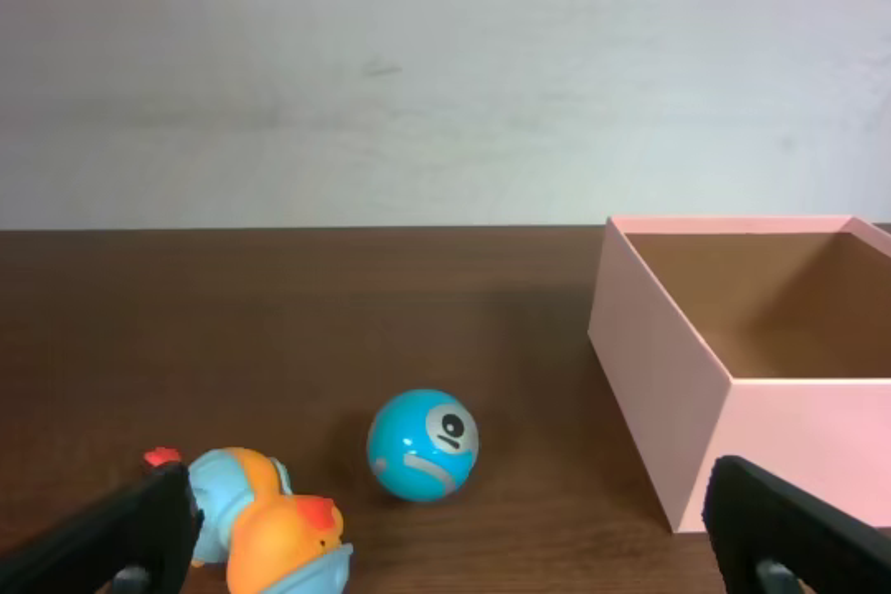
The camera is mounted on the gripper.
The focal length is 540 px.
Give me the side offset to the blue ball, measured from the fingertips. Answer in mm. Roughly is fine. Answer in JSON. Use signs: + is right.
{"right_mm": -15}
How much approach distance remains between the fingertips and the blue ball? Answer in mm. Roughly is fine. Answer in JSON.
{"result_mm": 137}
